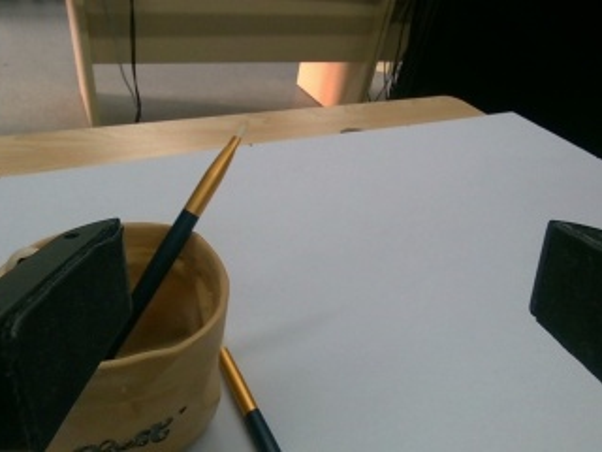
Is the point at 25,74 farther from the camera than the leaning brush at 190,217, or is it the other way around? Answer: the point at 25,74
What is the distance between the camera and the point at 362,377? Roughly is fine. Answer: about 0.21 metres
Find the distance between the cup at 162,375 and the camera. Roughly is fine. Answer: about 0.12 metres
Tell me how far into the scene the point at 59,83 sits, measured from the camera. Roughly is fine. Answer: about 1.92 metres
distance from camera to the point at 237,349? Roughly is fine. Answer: about 0.21 metres
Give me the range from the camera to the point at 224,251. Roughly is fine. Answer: about 0.26 metres
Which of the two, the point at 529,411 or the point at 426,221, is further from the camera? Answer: the point at 426,221
